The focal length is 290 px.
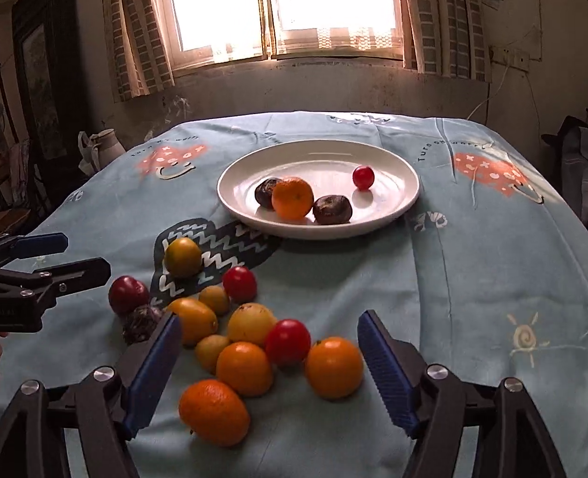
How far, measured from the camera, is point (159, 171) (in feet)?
1.522

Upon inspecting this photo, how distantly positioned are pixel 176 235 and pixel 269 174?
172 mm

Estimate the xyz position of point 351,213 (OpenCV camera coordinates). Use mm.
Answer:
(61, -27, 303)

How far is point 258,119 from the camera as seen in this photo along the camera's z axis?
2.210ft

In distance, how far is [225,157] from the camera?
0.482 meters

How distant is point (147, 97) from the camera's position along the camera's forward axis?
3.886 feet

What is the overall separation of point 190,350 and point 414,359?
0.179 meters

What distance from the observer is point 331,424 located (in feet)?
0.494

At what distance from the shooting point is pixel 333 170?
1.356 feet

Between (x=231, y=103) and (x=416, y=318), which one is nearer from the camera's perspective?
(x=416, y=318)

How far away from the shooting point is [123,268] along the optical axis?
282 millimetres

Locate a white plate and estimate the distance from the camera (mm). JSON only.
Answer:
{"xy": [398, 172], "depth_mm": 369}

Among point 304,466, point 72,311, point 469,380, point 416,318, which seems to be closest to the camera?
point 304,466

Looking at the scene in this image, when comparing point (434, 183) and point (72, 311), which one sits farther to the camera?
point (434, 183)

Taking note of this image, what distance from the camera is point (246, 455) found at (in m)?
0.137

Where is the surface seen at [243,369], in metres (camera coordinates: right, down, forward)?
(-0.030, 0.080, 0.162)

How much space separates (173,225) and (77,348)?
0.639 feet

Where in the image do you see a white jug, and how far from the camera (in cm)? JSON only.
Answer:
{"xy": [108, 144], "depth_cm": 91.6}

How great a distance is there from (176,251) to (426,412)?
24.9 cm
